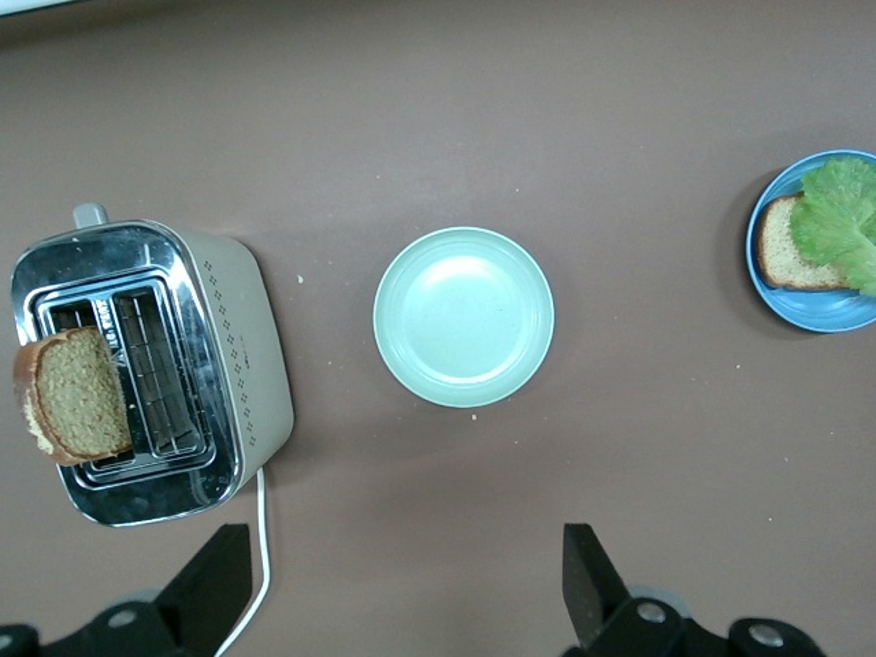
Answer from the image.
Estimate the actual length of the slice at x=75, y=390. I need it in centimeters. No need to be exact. Around 10 cm.
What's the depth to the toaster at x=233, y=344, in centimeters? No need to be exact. Around 46 cm.
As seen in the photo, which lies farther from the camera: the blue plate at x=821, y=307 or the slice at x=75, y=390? The blue plate.
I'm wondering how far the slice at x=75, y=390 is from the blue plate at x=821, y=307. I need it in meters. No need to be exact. Around 0.75 m.
